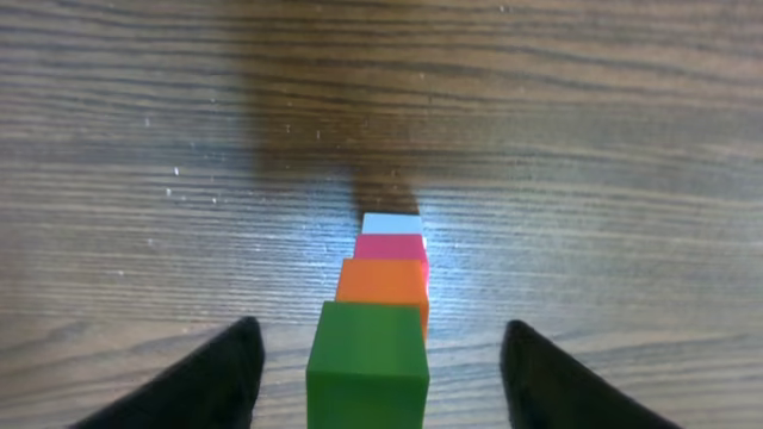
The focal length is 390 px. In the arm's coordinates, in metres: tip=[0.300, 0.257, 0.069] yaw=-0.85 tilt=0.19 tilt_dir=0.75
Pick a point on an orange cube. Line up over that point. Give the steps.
Orange cube: at (382, 285)
Spot straight below the gripper: (381, 338)
Error right in the image ≈ -0.001 m
Error up in the image ≈ 0.006 m
Image right, in the arm's axes = (cos(yaw), sin(yaw)) = (cos(-0.85), sin(-0.85)) = (0.660, -0.751)
Image up, in the arm's axes = (-sin(yaw), cos(yaw)) = (0.751, 0.660)
Move = error right × image right + error up × image up = -0.001 × (0.660, -0.751) + 0.006 × (0.751, 0.660) = (0.004, 0.005) m
Target = tip + move = (0.300, 0.257) + (0.004, 0.005) = (0.304, 0.262) m
Length of the move = √(0.004² + 0.005²) = 0.006 m
Lined up already (within 0.02 m)? 0.006 < 0.02, so yes
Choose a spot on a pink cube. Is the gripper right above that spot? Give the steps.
Pink cube: at (389, 248)
Spot straight below the gripper: (381, 338)
Error right in the image ≈ 0.001 m
Error up in the image ≈ 0.007 m
Image right, in the arm's axes = (cos(yaw), sin(yaw)) = (cos(-0.85), sin(-0.85)) = (0.660, -0.751)
Image up, in the arm's axes = (-sin(yaw), cos(yaw)) = (0.751, 0.660)
Move = error right × image right + error up × image up = 0.001 × (0.660, -0.751) + 0.007 × (0.751, 0.660) = (0.006, 0.004) m
Target = tip + move = (0.300, 0.257) + (0.006, 0.004) = (0.306, 0.261) m
Length of the move = √(0.006² + 0.004²) = 0.007 m
Lined up (within 0.02 m)? 0.007 < 0.02, so yes
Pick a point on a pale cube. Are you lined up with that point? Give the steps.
Pale cube: at (391, 223)
Spot straight below the gripper: (381, 338)
Error right in the image ≈ 0.003 m
Error up in the image ≈ 0.004 m
Image right, in the arm's axes = (cos(yaw), sin(yaw)) = (cos(-0.85), sin(-0.85)) = (0.660, -0.751)
Image up, in the arm's axes = (-sin(yaw), cos(yaw)) = (0.751, 0.660)
Move = error right × image right + error up × image up = 0.003 × (0.660, -0.751) + 0.004 × (0.751, 0.660) = (0.005, 0.000) m
Target = tip + move = (0.300, 0.257) + (0.005, 0.000) = (0.305, 0.257) m
Length of the move = √(0.005² + 0.000²) = 0.005 m
Lined up (within 0.02 m)? 0.005 < 0.02, so yes
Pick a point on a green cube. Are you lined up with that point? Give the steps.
Green cube: at (367, 356)
Spot straight below the gripper: (381, 338)
Error right in the image ≈ -0.003 m
Error up in the image ≈ 0.005 m (measured in the arm's xy plane; from this camera angle, the point appears below the landing spot)
Image right, in the arm's axes = (cos(yaw), sin(yaw)) = (cos(-0.85), sin(-0.85)) = (0.660, -0.751)
Image up, in the arm's axes = (-sin(yaw), cos(yaw)) = (0.751, 0.660)
Move = error right × image right + error up × image up = -0.003 × (0.660, -0.751) + 0.005 × (0.751, 0.660) = (0.002, 0.006) m
Target = tip + move = (0.300, 0.257) + (0.002, 0.006) = (0.302, 0.263) m
Length of the move = √(0.002² + 0.006²) = 0.006 m
Lined up (within 0.02 m)? 0.006 < 0.02, so yes
